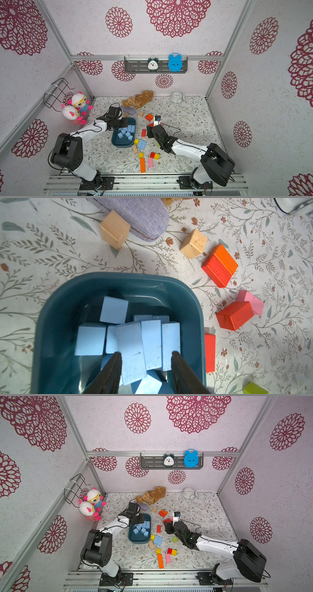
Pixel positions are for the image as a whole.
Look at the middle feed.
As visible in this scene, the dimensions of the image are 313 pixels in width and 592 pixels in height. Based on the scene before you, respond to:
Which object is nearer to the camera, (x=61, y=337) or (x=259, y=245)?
(x=61, y=337)

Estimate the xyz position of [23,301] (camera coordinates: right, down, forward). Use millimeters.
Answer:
(-152, 7, 132)

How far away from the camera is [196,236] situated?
0.175 m

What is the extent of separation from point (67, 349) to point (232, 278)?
302 mm

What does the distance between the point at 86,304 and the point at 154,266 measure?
0.113 m

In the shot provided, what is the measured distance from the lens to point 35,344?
3.46 inches

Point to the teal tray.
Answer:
(118, 276)

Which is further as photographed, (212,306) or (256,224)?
(256,224)

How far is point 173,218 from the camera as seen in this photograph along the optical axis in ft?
0.642

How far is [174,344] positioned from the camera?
0.153 metres

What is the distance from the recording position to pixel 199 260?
0.206m

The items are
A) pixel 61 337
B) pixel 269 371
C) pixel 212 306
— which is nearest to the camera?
pixel 61 337

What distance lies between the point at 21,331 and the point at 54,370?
6.9cm

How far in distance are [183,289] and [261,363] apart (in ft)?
0.892

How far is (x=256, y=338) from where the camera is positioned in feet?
0.780

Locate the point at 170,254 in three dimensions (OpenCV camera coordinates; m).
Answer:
(0.037, -0.066, 0.190)

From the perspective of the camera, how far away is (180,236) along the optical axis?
198 millimetres

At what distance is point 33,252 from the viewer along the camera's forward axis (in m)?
0.138
